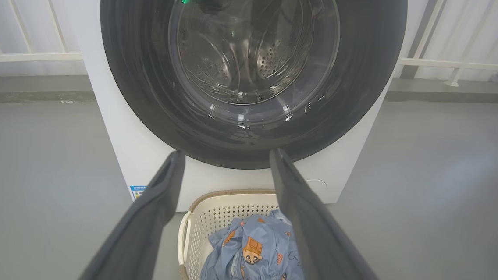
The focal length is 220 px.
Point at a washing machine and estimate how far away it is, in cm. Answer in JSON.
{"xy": [240, 53], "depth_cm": 44.0}
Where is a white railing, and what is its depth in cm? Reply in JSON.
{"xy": [32, 55], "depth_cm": 102.0}
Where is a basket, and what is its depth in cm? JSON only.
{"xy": [221, 206], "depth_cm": 52.4}
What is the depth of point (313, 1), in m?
0.356
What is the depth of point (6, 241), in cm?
51.3
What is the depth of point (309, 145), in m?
0.440
